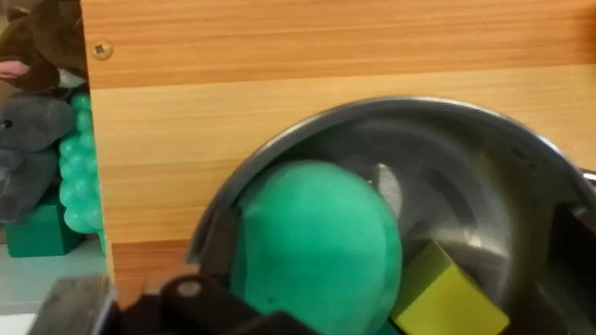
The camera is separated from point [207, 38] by 21.8 centimetres.
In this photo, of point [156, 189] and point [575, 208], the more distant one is point [156, 189].
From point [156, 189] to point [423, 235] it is 10.7 centimetres.
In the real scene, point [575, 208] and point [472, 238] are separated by 7.0 centimetres, point to point.
